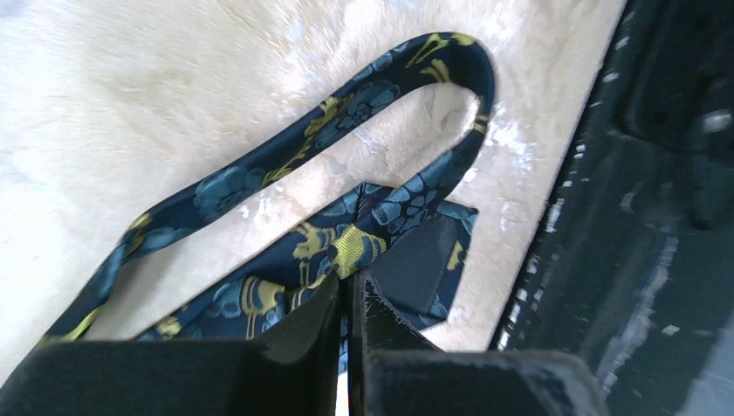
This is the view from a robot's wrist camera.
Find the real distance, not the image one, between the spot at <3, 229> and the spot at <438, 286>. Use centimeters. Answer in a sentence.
In the real scene, the spot at <3, 229> and the spot at <438, 286> are separated by 20.1 centimeters, point to point.
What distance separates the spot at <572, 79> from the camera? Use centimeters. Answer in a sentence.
Relative to the camera, the spot at <572, 79> sits at a depth of 17.0 centimeters.
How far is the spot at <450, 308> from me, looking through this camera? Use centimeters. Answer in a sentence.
Looking through the camera, the spot at <450, 308> is about 18.5 centimeters away.
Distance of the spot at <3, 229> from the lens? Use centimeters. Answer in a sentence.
Relative to the camera, the spot at <3, 229> sits at a depth of 17.0 centimeters.
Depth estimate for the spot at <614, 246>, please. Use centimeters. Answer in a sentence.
The spot at <614, 246> sits 18.2 centimeters from the camera.
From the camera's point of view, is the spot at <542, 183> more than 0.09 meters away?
yes
